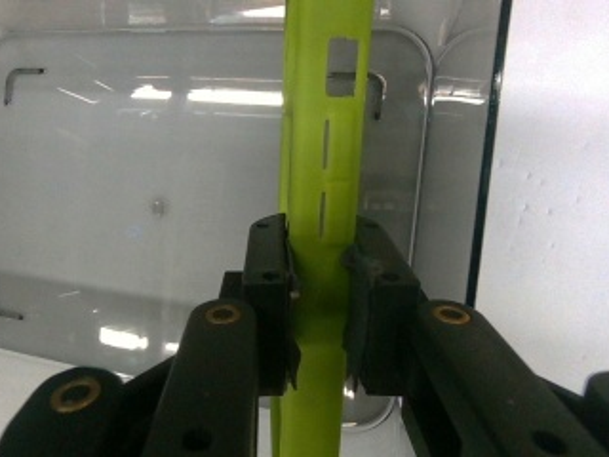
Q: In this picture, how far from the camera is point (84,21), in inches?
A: roughly 7.5 inches
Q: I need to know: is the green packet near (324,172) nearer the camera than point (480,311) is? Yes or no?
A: yes
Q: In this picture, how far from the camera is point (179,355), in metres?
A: roughly 0.061 metres
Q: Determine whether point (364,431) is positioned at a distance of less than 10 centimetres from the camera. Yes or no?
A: no
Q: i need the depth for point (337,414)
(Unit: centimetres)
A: roughly 10.2 centimetres
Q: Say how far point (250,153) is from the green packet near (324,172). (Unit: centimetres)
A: roughly 9.7 centimetres
